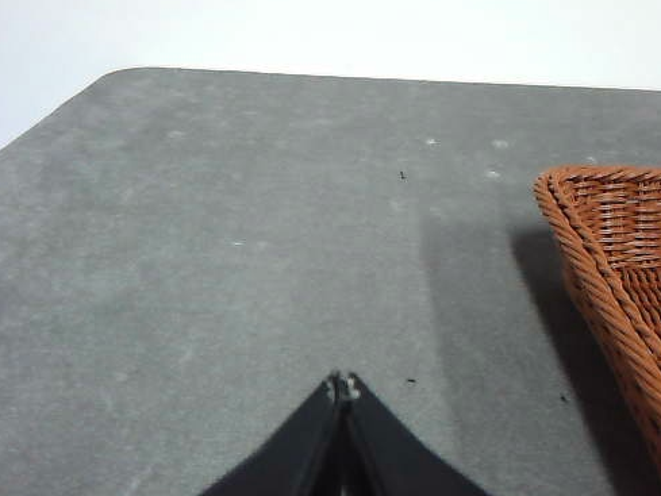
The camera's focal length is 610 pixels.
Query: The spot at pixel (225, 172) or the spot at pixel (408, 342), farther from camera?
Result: the spot at pixel (225, 172)
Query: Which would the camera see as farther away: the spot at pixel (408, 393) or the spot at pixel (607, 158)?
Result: the spot at pixel (607, 158)
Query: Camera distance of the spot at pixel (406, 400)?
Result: ~28.9 centimetres
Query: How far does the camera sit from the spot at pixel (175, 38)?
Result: ~72.5 centimetres
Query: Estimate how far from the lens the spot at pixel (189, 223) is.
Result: ~42.9 centimetres
